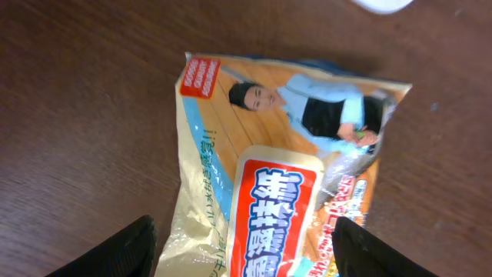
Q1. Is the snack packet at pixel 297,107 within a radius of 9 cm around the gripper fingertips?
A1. Yep

